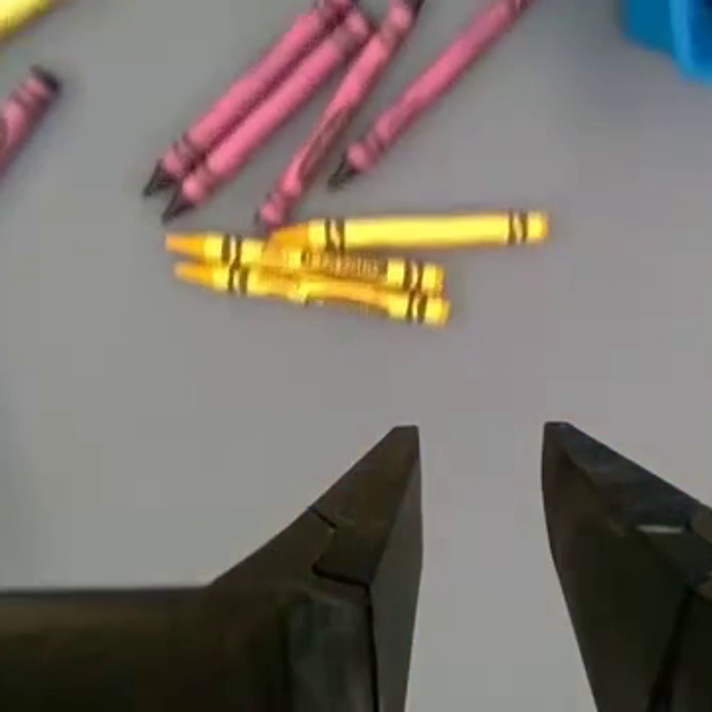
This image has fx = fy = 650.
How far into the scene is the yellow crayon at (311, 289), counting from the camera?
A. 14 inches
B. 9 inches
B
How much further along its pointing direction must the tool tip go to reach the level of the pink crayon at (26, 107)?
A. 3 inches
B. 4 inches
B
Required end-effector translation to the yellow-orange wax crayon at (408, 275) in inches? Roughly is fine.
left by 1 inch, up by 0 inches and forward by 5 inches
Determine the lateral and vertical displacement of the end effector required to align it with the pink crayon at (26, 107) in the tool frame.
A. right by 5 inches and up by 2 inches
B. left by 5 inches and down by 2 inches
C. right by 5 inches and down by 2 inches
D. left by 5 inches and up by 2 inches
D
